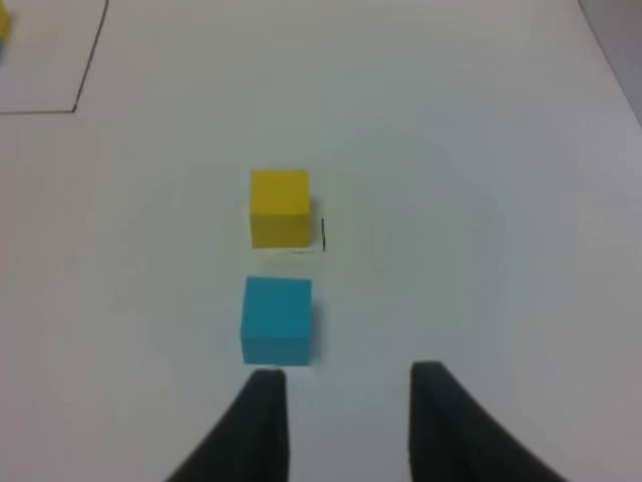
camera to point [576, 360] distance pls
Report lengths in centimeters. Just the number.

40

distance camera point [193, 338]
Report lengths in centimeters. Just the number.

40

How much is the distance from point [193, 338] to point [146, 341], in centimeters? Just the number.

3

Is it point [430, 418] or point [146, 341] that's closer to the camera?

point [430, 418]

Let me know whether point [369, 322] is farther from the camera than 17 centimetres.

Yep

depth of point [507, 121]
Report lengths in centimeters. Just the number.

55

